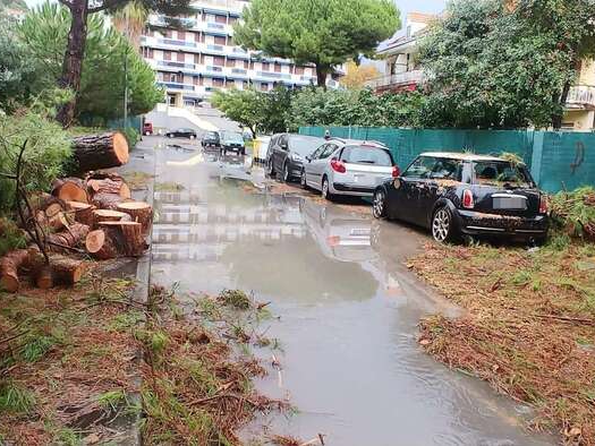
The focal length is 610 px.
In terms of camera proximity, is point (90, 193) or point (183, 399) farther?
point (90, 193)

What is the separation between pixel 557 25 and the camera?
47.0 feet

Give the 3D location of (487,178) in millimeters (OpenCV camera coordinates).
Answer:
(3188, -749, 10049)

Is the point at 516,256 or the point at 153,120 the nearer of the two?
the point at 516,256

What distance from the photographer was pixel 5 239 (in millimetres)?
6169

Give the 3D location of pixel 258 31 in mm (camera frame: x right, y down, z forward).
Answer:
(-2538, -12694, 40084)

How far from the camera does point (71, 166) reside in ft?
37.1

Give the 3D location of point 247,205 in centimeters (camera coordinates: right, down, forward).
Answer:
(-119, -42, 1447)

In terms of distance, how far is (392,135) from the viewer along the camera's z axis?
21602mm

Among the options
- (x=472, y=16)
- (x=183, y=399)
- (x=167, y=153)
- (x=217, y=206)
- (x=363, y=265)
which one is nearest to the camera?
(x=183, y=399)

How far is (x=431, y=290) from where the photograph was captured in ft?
24.3

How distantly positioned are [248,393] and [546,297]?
160 inches

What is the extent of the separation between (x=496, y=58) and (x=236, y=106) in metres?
31.4

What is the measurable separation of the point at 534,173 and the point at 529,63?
8.59 ft

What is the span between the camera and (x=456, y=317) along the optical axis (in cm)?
628

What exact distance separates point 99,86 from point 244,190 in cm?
1288

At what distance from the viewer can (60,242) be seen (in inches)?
299

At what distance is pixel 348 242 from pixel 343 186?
5219 mm

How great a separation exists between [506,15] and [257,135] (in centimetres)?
2960

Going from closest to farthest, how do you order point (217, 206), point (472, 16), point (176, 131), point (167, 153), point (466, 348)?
point (466, 348) < point (217, 206) < point (472, 16) < point (167, 153) < point (176, 131)

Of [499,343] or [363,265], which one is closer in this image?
[499,343]

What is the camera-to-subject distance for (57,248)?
294 inches

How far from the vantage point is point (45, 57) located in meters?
23.5
